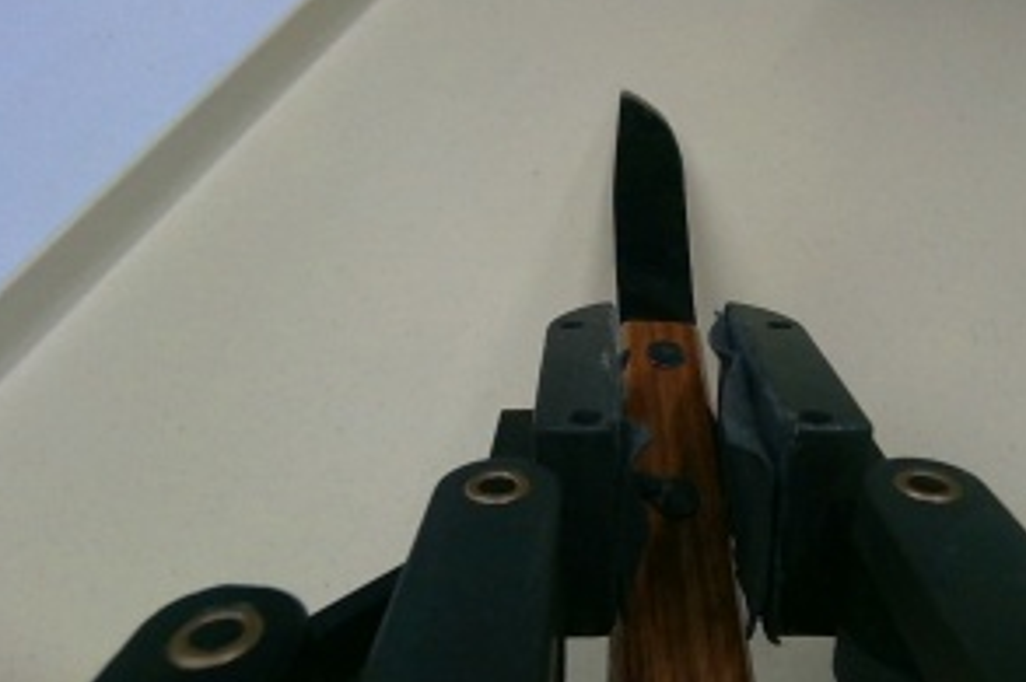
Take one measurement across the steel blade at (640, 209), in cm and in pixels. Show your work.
Physical size ≈ 1.6 cm
Opposite edges: (614, 211), (684, 206)
Size in the image = √((684 − 614)² + (211 − 206)²) = 70 px
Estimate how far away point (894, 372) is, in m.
0.144
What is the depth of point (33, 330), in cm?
18.4
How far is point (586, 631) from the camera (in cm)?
8.6
